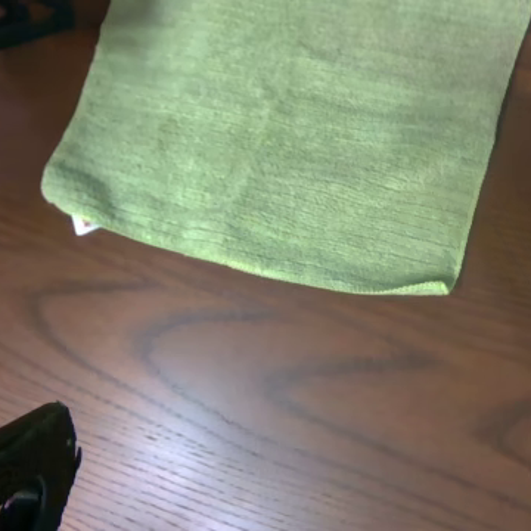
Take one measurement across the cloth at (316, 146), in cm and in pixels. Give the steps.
Physical span ≈ 31.3 cm
Edges: (58, 146), (491, 146)
Apparent span = 491 - 58 = 433 px
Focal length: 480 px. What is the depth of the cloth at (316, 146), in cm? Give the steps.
Distance = focal length * physical span / apparent span = 480 * 31.3 / 433 = 34.7 cm
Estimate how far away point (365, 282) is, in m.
0.31
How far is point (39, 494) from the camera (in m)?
0.08
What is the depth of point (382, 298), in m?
0.31
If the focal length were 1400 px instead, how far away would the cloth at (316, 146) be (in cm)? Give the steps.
Distance = focal length * physical span / apparent span = 1400 * 31.3 / 433 = 101.2 cm
